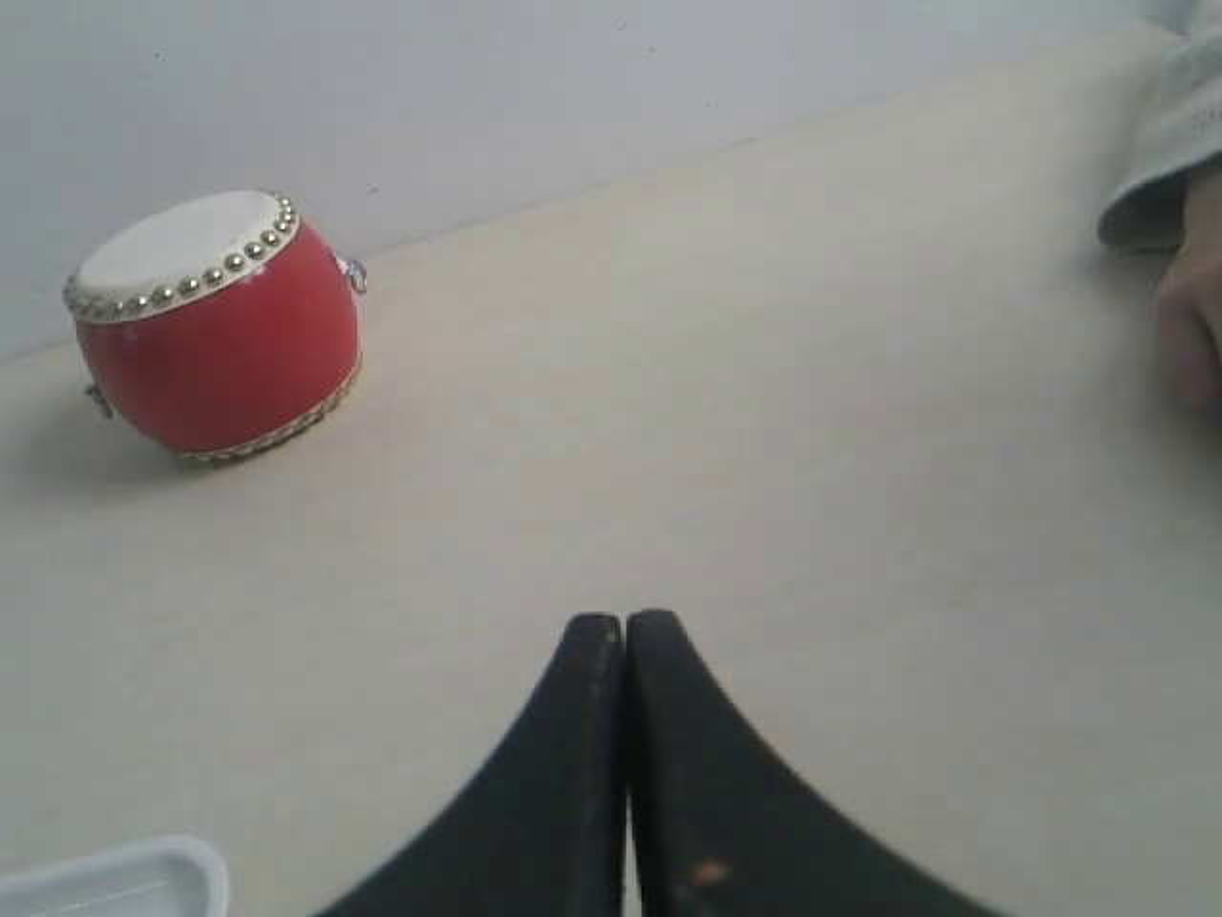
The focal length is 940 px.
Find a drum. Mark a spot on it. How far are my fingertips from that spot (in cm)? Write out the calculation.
Where the fingertips would meet: at (621, 683), depth ≈ 12.0 cm
Drum: at (216, 325), depth ≈ 45.0 cm
Forward = object depth - fingertip depth = 45.0 - 12.0 = 33.0 cm
Right of the fingertips ≈ -18.8 cm
Down from the fingertips ≈ -7.8 cm
Straight-line distance = √(forward² + right² + down²) = √(33.0² + (-18.8)² + (-7.8)²) = 38.8 cm
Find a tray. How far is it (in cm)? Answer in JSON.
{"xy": [115, 881], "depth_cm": 30.8}
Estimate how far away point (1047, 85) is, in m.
0.617
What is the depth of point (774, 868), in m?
0.065
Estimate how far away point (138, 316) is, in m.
0.442
